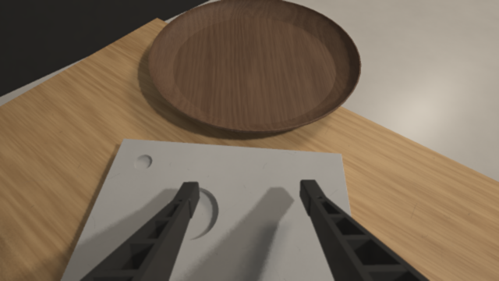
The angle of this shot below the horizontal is 55 deg.
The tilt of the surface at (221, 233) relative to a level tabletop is 0 deg.
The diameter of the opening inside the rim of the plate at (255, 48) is 7.5 inches.
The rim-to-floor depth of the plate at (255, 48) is 0.6 inches.
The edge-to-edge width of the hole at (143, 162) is 0.5 inches.
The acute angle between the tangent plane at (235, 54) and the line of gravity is 90 deg.
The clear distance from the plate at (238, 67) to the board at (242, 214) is 0.4 inches.
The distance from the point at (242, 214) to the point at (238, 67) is 5.7 inches.
